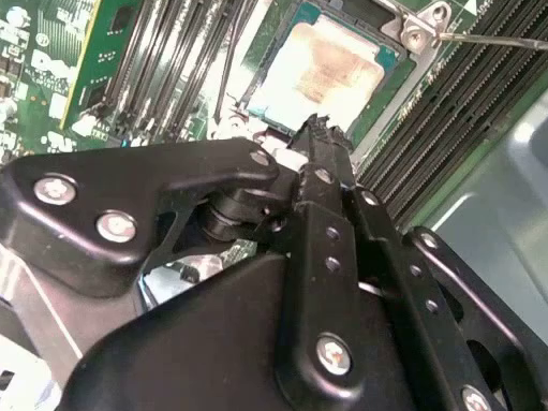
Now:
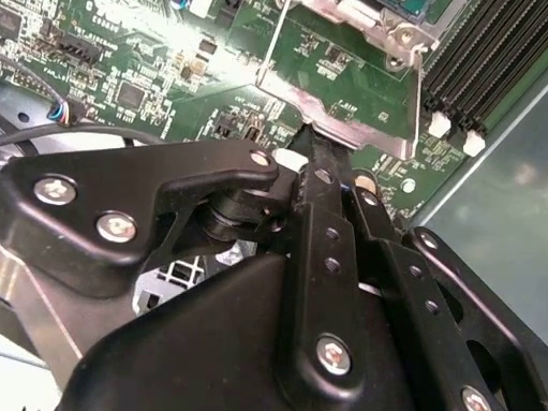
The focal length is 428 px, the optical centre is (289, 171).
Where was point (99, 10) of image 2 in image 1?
[52, 143]
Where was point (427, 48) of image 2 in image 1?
hidden
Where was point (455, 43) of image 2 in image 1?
[370, 170]
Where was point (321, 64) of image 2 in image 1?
hidden
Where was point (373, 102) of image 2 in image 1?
hidden
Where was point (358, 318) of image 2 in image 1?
on the gripper
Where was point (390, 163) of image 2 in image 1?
hidden
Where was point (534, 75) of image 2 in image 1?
[445, 192]
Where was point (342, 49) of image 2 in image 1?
hidden
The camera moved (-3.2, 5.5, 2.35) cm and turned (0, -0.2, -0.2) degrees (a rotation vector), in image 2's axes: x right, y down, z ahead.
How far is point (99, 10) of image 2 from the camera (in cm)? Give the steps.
Same point in image 1: (52, 143)
Lens distortion: small
Corrected for the turn = (52, 143) rotated by (0, 0.2, 0.2) degrees = (54, 142)
Shift in y = 142 − 10 = 132 px
Pixels from centre = 142 − 171 = -29 px
Depth = (focal length × move down − pixels from centre × move ahead) ÷ shift = (428 × 5.5 − (-29) × 2.35) ÷ 132 = (2354 − (-68.15)) ÷ 132 = 2422.15 ÷ 132 = 18.3 cm
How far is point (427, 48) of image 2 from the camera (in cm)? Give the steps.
Same point in image 1: hidden, so can't triangulate
Depth by eye ≈ 18.5 cm
